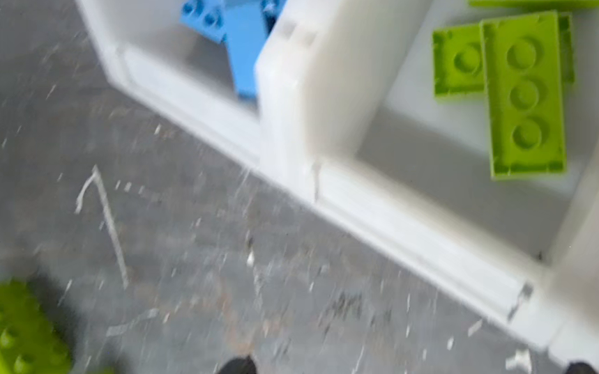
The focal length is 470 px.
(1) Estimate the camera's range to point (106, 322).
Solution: 29.9cm
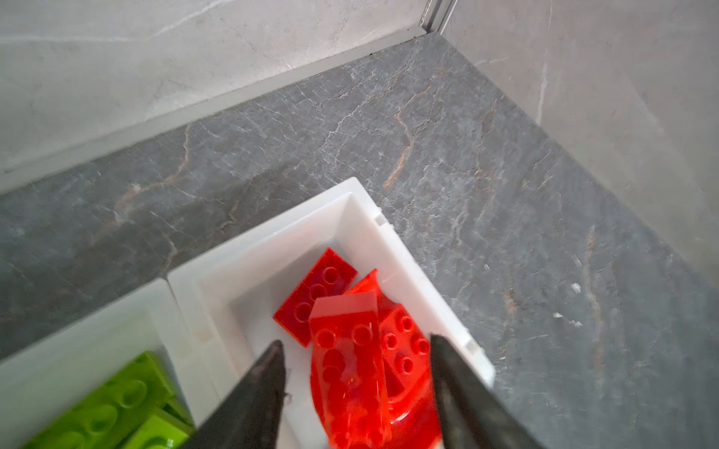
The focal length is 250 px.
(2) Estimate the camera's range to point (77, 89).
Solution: 20.7cm
